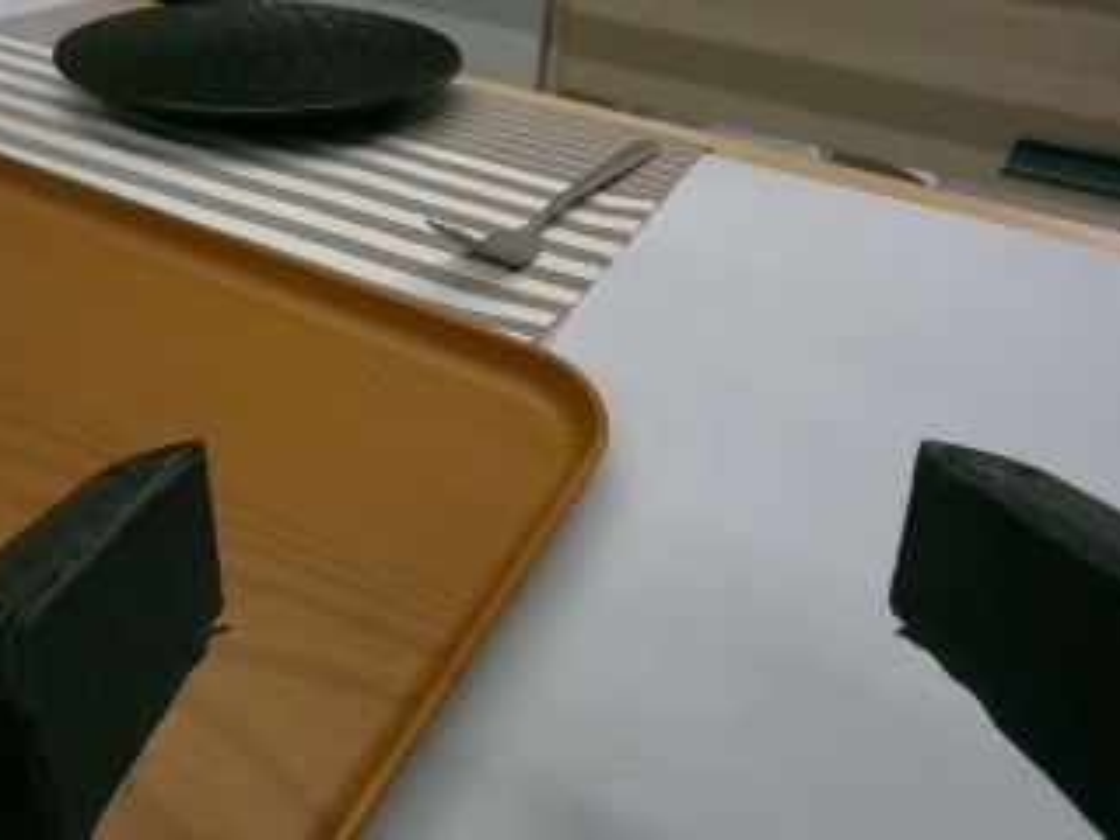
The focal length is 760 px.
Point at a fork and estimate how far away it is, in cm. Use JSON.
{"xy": [509, 246], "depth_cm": 29.3}
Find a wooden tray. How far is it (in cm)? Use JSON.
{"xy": [8, 330], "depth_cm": 22.5}
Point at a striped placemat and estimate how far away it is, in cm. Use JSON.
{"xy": [323, 194], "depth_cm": 32.1}
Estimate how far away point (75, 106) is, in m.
0.38
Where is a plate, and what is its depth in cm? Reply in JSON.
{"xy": [243, 57], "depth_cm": 43.3}
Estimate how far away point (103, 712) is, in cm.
6.7
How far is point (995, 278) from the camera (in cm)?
31.1
